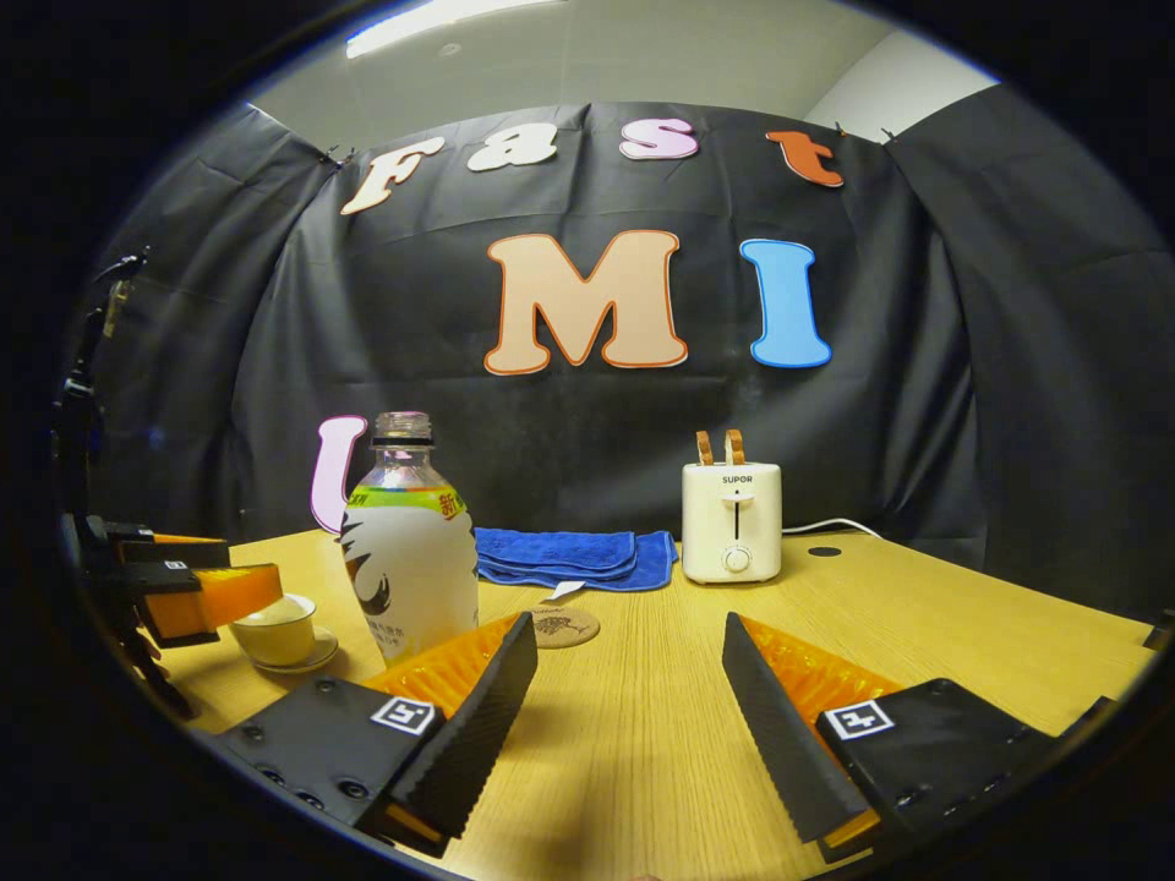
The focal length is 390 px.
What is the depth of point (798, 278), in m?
0.737
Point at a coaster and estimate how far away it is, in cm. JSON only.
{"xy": [566, 625], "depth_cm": 38.4}
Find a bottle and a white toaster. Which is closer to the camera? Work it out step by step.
Bottle: pixel (408, 540), depth ≈ 14.4 cm
White toaster: pixel (728, 491), depth ≈ 49.6 cm
Compare the depths: 14.4 < 49.6
Answer: bottle
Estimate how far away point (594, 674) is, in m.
0.288
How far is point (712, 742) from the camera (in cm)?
18.6
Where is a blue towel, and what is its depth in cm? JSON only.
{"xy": [657, 548], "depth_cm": 67.8}
